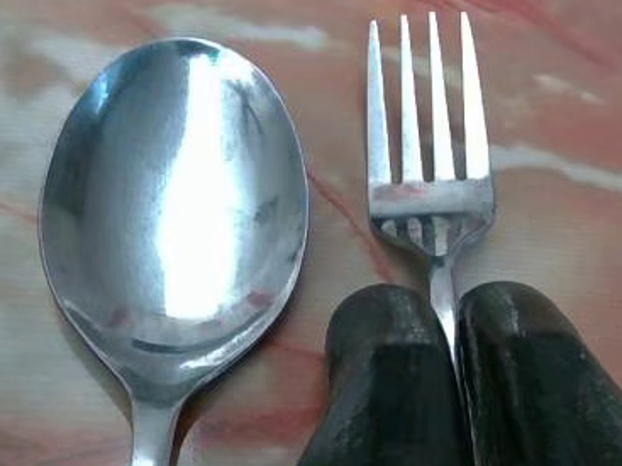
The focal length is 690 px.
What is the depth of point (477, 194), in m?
0.139
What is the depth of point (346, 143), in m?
0.134
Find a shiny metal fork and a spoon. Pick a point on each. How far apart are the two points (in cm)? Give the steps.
Shiny metal fork: at (434, 217), depth ≈ 13.5 cm
Spoon: at (175, 214), depth ≈ 12.0 cm
Difference across the image ≈ 4.7 cm
Depth difference = 13.5 - 12.0 = 1.5 cm
Total distance = √(difference across the image² + depth difference²) = √(4.7² + 1.5²) = 4.9 cm
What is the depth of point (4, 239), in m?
0.108
